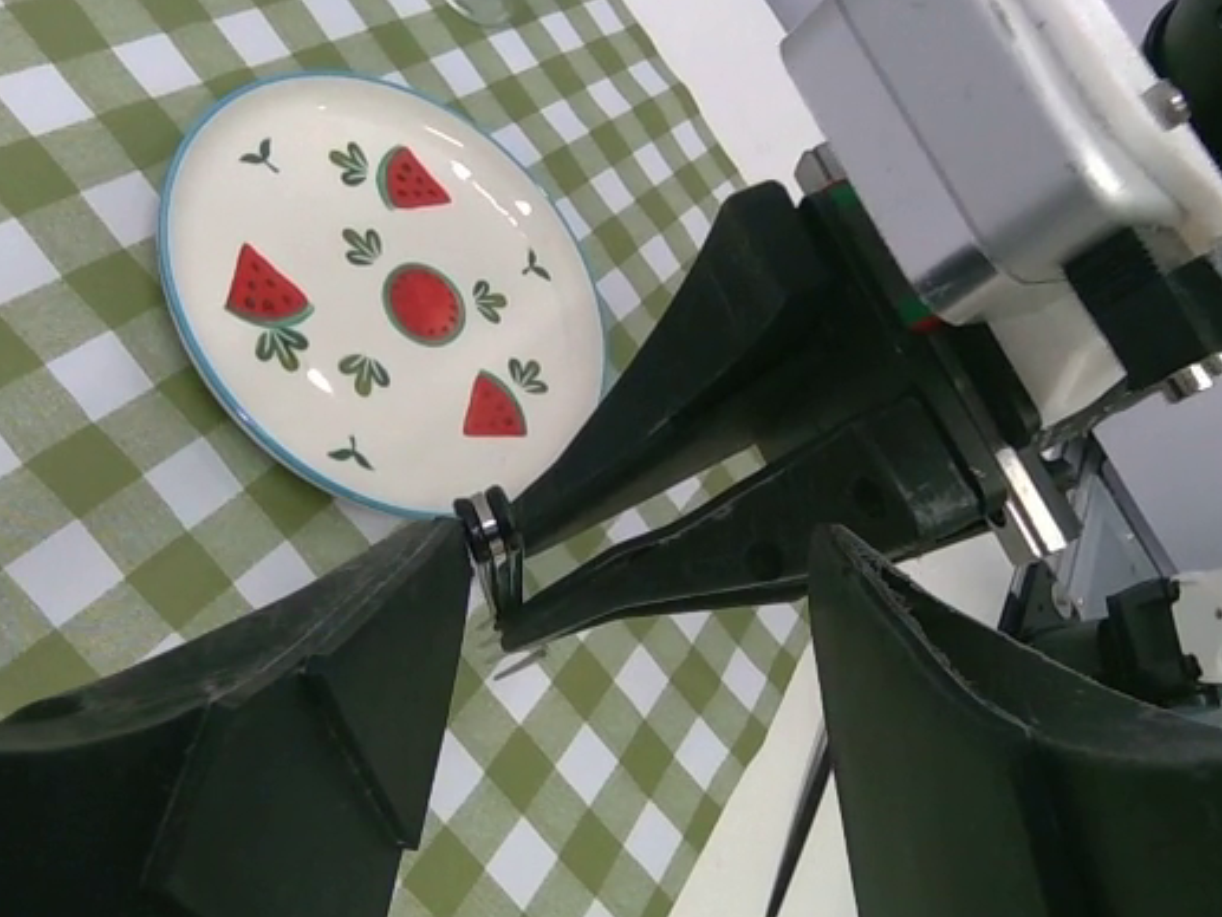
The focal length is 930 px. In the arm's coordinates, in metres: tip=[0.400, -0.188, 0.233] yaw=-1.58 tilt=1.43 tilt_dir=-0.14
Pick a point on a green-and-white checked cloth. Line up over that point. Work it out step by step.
Green-and-white checked cloth: pixel (88, 514)
Going straight down, the gripper lands at: (634, 534)
Offset right in the image ≈ -0.048 m
Offset up in the image ≈ 0.060 m
Image right, in the arm's axes = (cos(yaw), sin(yaw)) = (cos(-1.58), sin(-1.58)) = (-0.009, -1.000)
Image up, in the arm's axes = (-sin(yaw), cos(yaw)) = (1.000, -0.009)
Move = offset right · image right + offset up · image up = -0.048 · (-0.009, -1.000) + 0.060 · (1.000, -0.009) = (0.060, 0.047) m
New position = tip + move = (0.400, -0.188) + (0.060, 0.047) = (0.460, -0.141) m
Distance to move = √(0.060² + 0.047²) = 0.076 m
Lined up to begin with (within 0.02 m)? 0.076 ≥ 0.02, so no
